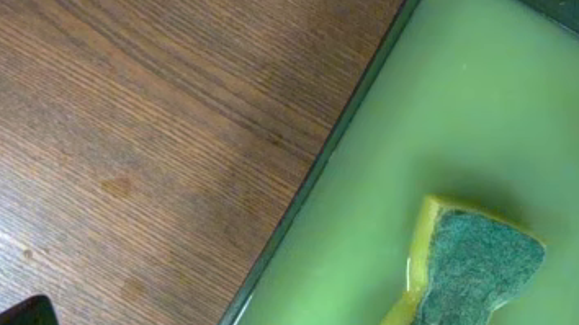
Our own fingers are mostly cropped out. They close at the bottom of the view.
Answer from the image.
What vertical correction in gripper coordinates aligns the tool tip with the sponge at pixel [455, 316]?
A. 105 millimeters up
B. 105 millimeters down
B.
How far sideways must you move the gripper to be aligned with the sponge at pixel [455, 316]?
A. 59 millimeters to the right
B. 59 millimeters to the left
A.
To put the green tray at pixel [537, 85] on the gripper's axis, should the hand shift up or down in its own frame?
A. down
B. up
A.
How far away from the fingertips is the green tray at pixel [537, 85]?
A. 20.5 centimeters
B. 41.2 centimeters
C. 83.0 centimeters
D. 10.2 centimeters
A.
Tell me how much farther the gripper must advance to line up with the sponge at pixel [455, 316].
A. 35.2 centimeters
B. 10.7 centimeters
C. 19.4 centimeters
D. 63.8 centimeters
B.
